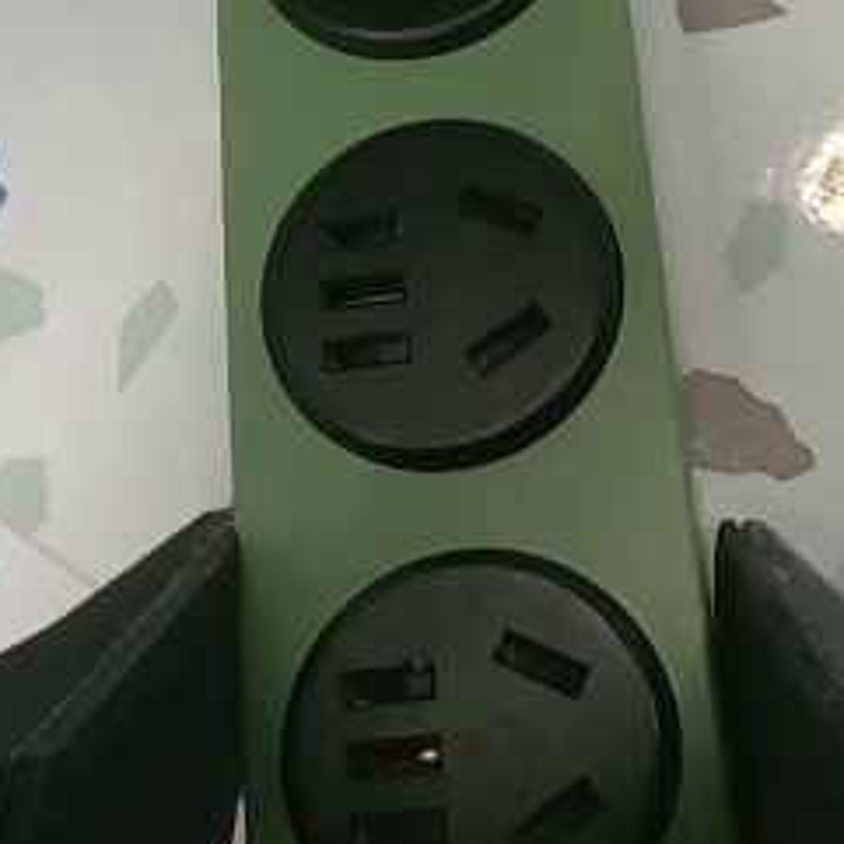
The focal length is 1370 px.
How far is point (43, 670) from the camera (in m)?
0.10
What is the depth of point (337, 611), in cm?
13.0
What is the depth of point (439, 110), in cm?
14.2
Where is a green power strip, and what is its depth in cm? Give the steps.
Location: (632, 169)
Edges: (228, 324), (665, 305)
Size in the image = √((665 - 228)² + (324 - 305)²) = 437 px
Physical size ≈ 4.4 cm
Depth = focal length · physical size / size in the image = 1370 · 4.4 / 437 = 13.8 cm
